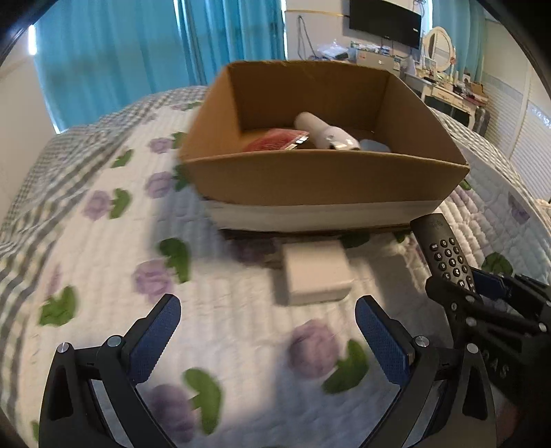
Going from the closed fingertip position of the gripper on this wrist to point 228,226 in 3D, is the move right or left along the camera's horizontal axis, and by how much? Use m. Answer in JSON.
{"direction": "left", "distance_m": 0.033}

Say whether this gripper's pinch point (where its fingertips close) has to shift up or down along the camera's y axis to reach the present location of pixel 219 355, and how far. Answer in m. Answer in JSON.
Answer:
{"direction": "down", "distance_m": 0.054}

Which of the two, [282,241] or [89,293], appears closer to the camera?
[89,293]

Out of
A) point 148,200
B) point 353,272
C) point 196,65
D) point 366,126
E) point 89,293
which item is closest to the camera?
point 89,293

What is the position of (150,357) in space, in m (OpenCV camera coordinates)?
(-0.048, 0.051, 0.068)

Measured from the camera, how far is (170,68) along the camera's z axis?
3.860ft

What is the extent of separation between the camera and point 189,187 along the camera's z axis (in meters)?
0.23

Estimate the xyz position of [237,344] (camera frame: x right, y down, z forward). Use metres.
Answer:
(-0.022, 0.082, 0.145)

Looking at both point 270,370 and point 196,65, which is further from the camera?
point 196,65

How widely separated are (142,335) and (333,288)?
0.431 ft

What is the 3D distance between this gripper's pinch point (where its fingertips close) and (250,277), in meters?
0.05

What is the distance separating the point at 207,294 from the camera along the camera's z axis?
0.556 ft

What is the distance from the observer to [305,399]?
0.376 ft

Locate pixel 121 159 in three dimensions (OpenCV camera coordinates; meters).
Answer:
(-0.204, -0.106, 0.232)

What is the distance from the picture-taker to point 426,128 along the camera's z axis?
14.9 centimetres

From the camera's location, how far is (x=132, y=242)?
178 mm

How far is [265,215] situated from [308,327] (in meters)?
0.09

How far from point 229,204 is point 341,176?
7.8cm

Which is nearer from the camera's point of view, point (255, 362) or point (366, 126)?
point (255, 362)

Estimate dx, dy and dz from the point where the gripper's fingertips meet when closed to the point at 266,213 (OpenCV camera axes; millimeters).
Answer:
(0, -51, 23)

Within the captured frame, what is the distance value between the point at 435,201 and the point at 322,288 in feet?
0.42

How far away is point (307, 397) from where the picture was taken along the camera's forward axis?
0.380 ft

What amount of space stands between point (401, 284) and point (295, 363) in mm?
120

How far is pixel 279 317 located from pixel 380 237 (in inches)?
5.21

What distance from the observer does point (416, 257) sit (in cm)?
17.6

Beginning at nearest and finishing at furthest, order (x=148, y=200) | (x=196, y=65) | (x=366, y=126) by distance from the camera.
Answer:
(x=148, y=200)
(x=366, y=126)
(x=196, y=65)

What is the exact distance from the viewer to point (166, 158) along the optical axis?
25.5 centimetres
